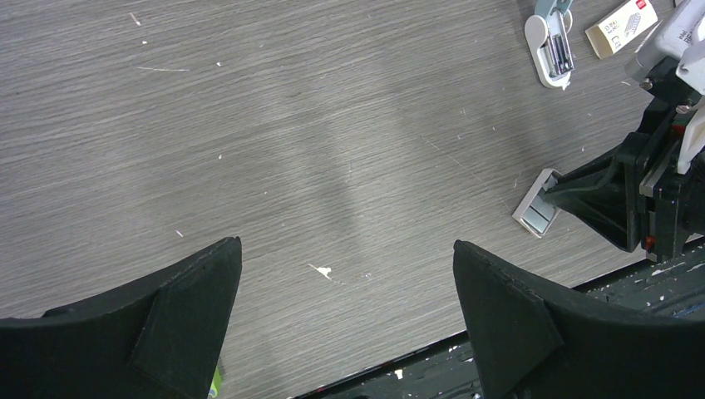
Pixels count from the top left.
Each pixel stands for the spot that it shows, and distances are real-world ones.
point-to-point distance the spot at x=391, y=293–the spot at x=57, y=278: 26.8 centimetres.
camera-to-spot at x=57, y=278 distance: 27.5 centimetres.
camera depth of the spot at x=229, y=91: 28.4 centimetres.
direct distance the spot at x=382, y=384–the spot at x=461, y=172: 20.5 centimetres.
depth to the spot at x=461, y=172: 32.1 centimetres.
